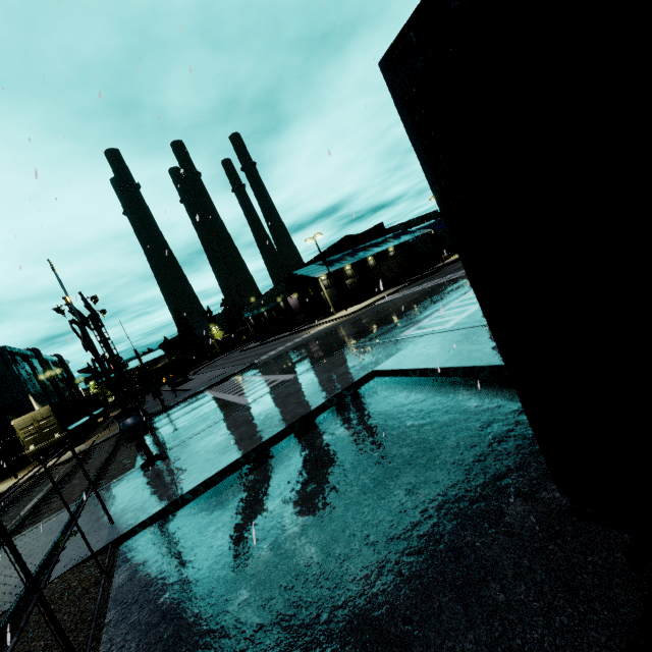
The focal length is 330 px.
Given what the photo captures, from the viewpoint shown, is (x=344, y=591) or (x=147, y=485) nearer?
(x=344, y=591)

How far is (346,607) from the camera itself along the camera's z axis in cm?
336

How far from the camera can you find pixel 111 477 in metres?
11.9

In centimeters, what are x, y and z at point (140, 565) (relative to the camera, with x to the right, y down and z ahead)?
(-301, 389, 529)

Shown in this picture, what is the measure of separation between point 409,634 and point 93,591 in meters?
5.06

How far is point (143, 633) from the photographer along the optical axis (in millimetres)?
3818

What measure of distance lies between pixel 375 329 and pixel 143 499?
44.3 ft

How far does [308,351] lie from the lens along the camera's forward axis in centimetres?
2205

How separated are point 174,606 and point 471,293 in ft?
51.7

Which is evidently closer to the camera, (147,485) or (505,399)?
(505,399)

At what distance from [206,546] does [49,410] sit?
30516mm

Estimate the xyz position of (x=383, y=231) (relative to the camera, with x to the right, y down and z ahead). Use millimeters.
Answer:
(10031, -16422, 56812)

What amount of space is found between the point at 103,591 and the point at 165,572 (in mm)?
1130

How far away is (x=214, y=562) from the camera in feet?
15.0

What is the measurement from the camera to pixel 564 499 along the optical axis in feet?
11.3

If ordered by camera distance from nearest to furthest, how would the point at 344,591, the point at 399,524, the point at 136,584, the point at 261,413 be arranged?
the point at 344,591, the point at 399,524, the point at 136,584, the point at 261,413

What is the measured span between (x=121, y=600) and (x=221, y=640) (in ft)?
7.64

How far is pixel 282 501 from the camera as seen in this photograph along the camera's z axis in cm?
578

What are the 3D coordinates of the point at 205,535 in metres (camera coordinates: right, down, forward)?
(-2.02, 3.50, 5.45)

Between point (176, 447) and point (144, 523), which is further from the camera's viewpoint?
point (176, 447)

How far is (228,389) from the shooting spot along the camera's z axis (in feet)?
70.8

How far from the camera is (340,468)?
6.07 metres

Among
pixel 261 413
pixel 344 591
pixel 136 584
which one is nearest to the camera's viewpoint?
pixel 344 591
